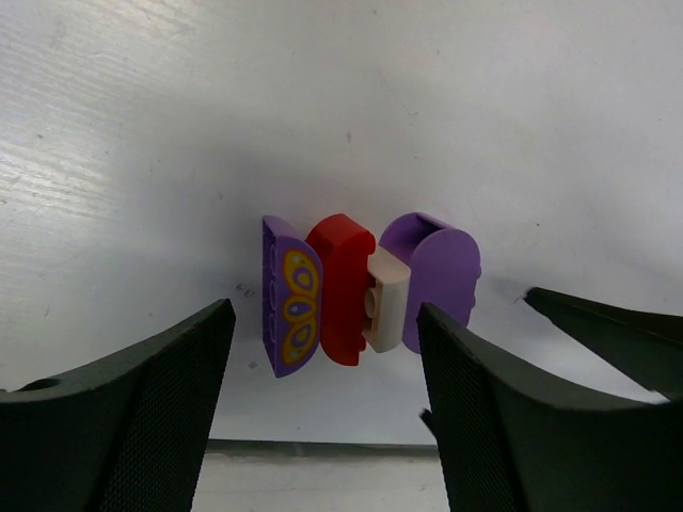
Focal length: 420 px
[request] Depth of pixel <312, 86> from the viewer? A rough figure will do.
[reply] 17 centimeters.
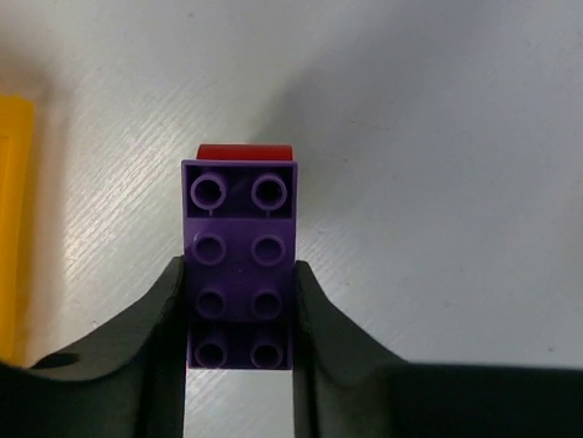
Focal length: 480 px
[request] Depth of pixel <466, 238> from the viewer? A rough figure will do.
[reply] 24 centimeters.
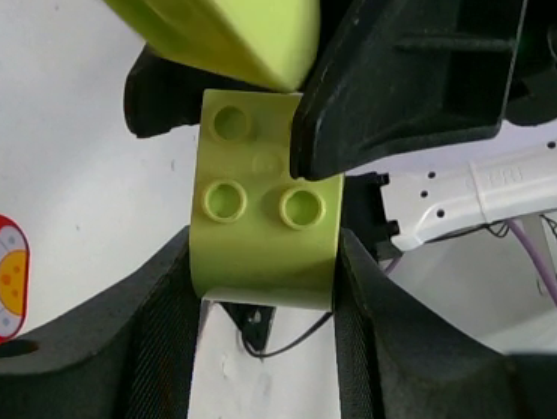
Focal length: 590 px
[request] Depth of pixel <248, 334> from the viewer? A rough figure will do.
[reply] 53 centimeters.
